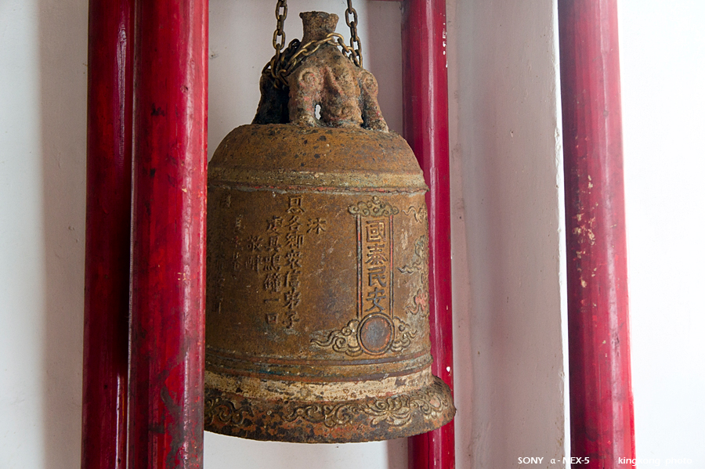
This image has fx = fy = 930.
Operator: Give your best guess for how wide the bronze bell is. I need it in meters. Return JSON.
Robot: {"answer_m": 0.38}
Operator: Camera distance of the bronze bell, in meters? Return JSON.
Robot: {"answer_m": 1.60}
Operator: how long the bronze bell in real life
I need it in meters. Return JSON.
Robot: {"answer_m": 0.74}
